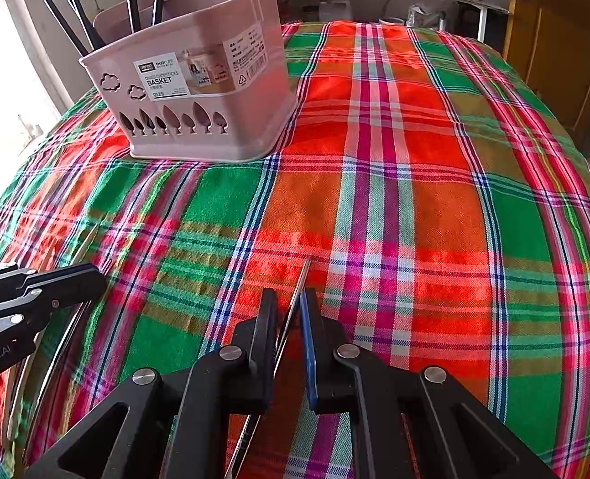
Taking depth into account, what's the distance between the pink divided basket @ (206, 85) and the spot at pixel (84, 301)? 15.2 cm.
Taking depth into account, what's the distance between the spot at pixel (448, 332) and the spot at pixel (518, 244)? 7.0 cm.
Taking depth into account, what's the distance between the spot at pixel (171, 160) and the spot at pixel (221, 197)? 7.7 cm.
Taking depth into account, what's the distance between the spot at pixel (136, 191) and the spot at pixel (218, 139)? 7.6 cm.
